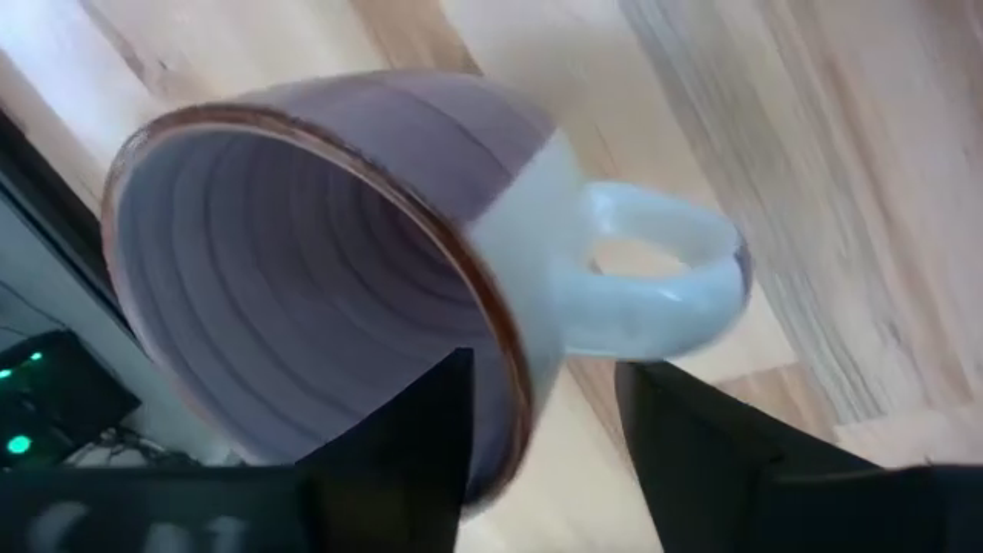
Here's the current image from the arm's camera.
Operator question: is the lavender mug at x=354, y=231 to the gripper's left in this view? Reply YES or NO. YES
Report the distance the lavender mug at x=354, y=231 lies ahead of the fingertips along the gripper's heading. roughly 3.6 centimetres
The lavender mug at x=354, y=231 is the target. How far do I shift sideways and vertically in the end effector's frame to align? 4.9 centimetres to the left; 2.2 centimetres up
